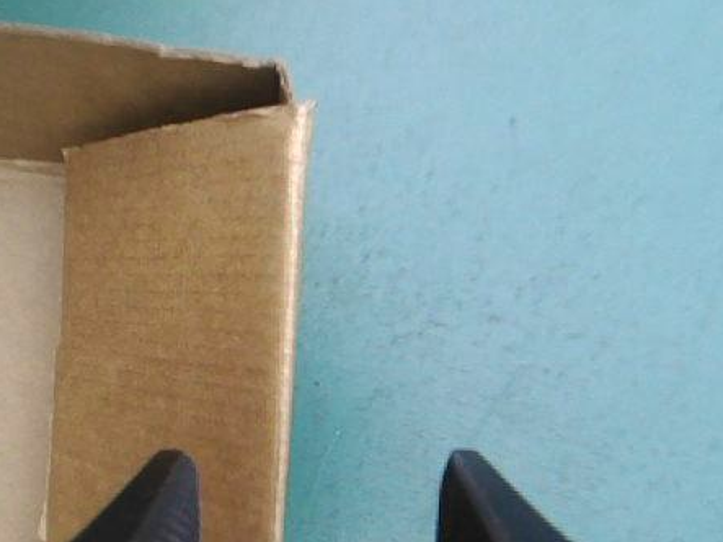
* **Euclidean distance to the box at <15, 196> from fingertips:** 8 inches
